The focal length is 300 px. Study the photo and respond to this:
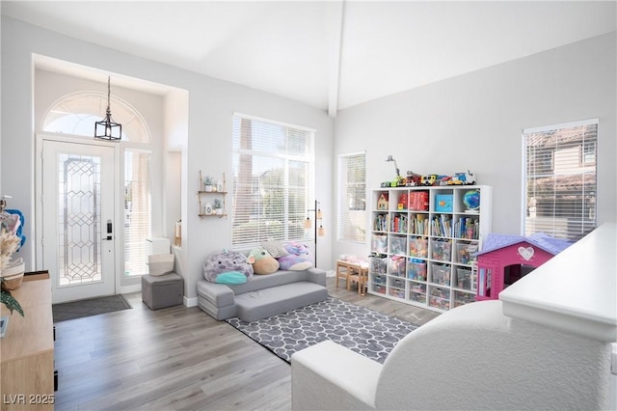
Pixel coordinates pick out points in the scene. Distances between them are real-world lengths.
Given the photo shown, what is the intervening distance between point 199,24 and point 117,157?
8.16 ft

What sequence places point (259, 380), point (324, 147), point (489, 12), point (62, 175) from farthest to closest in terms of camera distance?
point (324, 147) → point (62, 175) → point (489, 12) → point (259, 380)

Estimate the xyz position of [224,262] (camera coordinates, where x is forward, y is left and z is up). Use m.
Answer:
(4.29, 1.19, -0.81)

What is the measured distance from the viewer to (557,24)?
10.7 ft

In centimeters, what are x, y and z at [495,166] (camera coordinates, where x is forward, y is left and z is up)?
(395, -242, 51)

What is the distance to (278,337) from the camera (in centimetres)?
331

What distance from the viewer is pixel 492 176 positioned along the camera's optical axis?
157 inches

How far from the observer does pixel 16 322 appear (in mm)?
1702

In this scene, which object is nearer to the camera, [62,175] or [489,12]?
[489,12]

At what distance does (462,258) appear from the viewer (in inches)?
157

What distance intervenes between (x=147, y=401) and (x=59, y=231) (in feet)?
10.8

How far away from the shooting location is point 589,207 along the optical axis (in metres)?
3.32

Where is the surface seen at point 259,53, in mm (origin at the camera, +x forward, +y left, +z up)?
(4227, 675, 2105)

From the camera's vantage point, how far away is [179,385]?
2.46 m

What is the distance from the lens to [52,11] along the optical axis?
3.11m

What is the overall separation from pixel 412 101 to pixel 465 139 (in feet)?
3.49

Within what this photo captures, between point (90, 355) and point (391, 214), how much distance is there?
160 inches

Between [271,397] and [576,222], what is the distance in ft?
12.1

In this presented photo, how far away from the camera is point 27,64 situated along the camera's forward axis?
10.6ft

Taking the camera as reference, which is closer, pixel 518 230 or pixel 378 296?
pixel 518 230

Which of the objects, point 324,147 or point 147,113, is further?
point 324,147

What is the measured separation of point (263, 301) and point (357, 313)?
1.25 meters

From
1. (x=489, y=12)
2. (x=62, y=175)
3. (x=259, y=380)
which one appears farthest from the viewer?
(x=62, y=175)
